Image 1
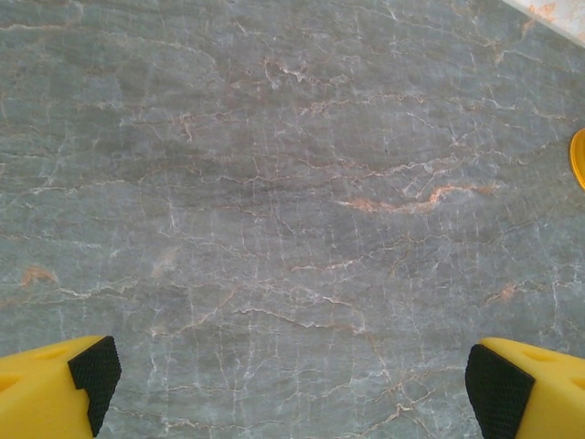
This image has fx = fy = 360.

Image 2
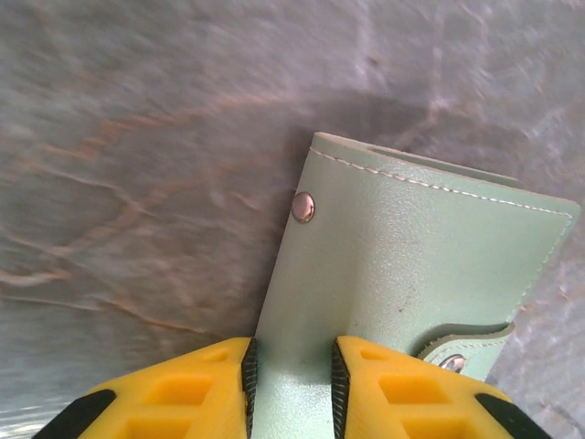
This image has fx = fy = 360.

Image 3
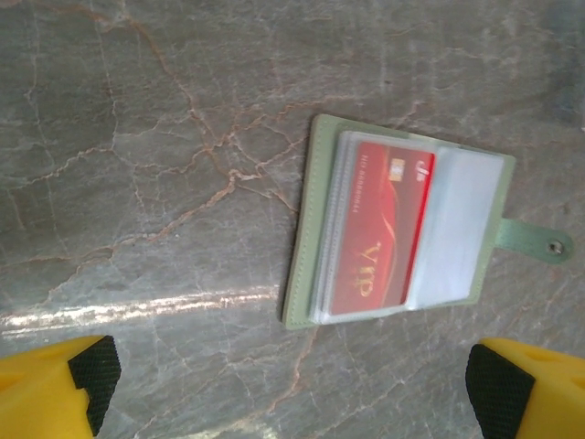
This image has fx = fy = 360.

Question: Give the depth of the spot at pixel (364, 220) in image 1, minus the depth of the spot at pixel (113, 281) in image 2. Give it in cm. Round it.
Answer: 23 cm

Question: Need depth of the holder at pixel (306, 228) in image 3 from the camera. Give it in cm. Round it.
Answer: 17 cm

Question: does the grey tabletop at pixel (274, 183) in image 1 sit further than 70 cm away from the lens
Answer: No

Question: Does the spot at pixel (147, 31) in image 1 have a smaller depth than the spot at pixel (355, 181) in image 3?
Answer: No

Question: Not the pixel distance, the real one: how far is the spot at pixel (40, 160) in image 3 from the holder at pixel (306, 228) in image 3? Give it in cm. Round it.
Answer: 10 cm

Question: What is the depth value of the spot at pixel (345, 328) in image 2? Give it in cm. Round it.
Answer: 9 cm

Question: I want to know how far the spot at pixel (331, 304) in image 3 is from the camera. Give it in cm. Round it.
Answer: 18 cm

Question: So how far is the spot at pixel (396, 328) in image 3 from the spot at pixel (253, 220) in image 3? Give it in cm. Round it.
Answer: 13 cm

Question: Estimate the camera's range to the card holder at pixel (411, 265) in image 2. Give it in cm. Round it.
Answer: 8 cm

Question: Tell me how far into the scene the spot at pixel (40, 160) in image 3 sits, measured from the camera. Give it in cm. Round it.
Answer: 12 cm

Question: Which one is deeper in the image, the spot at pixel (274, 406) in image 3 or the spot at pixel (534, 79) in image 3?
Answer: The spot at pixel (534, 79) in image 3

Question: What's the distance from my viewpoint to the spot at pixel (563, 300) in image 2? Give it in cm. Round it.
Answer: 16 cm

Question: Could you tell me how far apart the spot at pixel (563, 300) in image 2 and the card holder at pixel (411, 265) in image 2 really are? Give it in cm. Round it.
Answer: 12 cm

